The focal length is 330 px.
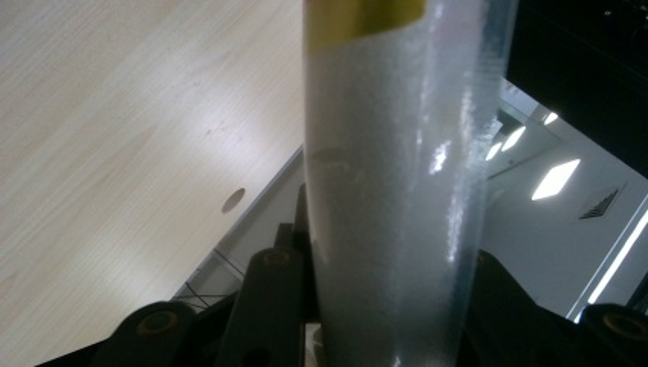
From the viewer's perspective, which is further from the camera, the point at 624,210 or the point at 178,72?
the point at 624,210

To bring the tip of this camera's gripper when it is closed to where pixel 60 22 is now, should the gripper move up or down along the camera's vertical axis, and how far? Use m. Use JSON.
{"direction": "up", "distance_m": 0.085}

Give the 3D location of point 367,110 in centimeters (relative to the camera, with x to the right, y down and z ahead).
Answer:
(0.7, -1.2, 5.5)

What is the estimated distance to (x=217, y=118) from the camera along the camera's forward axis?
12.80 inches

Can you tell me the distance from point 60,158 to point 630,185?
2.198 meters

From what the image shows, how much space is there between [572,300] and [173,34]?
2013 millimetres

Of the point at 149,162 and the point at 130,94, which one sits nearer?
the point at 130,94

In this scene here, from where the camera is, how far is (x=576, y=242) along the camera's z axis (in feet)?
5.414

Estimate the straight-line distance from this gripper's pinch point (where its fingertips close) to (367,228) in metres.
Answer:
0.053

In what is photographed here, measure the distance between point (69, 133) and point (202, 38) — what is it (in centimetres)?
10.7

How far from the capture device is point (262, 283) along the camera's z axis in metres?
0.069

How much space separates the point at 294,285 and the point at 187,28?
0.701ft

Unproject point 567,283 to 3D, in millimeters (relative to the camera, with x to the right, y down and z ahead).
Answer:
(1214, 489, 1626)

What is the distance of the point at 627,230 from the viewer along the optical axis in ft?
5.047

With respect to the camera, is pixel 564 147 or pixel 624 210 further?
pixel 564 147

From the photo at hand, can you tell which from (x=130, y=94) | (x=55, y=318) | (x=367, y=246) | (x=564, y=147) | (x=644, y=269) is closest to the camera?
(x=367, y=246)

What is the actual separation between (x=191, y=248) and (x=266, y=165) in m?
0.170

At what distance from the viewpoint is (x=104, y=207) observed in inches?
10.74

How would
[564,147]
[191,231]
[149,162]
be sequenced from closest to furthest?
1. [149,162]
2. [191,231]
3. [564,147]

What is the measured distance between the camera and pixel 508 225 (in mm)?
1930

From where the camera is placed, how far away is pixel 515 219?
191.5cm

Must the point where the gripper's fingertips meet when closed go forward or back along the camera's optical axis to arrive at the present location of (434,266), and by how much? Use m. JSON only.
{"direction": "back", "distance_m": 0.052}

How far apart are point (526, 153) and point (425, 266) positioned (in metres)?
2.323

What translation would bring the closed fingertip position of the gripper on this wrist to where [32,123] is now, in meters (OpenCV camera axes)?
(-0.164, -0.041, 0.064)

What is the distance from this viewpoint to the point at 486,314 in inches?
2.45

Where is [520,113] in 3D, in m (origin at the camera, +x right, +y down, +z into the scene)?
(1.172, -0.419, 1.951)

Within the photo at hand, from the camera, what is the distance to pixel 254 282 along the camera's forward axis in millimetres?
70
